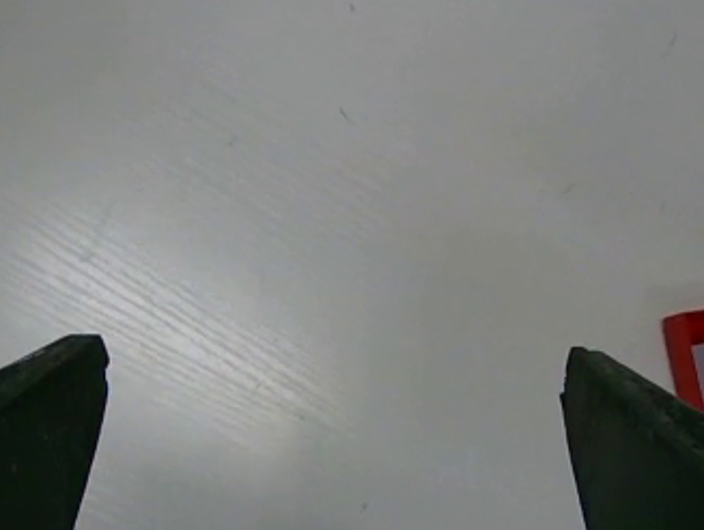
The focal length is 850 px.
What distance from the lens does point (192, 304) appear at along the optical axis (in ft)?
1.241

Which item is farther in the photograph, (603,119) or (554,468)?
(603,119)

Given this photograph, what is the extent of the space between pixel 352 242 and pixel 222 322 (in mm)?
70

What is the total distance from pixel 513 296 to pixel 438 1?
0.154 meters

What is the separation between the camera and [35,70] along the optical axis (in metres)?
0.389

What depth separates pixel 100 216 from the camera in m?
0.380

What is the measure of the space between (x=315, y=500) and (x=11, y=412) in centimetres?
27.2

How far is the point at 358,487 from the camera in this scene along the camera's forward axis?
373 mm

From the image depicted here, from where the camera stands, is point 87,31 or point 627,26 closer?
point 87,31

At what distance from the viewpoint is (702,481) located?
0.287ft

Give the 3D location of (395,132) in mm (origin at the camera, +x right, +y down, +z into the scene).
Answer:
(21, -64, 409)

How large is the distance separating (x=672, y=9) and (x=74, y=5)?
1.004 ft

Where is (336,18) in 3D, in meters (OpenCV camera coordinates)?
(-0.007, -0.121, 0.416)

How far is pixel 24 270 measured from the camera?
371 millimetres

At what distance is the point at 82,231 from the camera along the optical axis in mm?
377

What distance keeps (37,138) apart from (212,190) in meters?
0.081

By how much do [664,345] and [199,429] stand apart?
224mm

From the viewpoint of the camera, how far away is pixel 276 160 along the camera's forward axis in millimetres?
397

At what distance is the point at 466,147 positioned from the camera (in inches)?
16.27

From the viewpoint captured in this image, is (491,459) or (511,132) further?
(511,132)

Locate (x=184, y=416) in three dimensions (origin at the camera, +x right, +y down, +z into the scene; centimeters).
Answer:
(-7.3, 6.6, 36.8)

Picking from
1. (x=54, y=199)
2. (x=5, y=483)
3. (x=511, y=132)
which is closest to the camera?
(x=5, y=483)

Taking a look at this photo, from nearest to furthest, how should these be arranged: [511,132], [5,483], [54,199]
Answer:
[5,483] → [54,199] → [511,132]
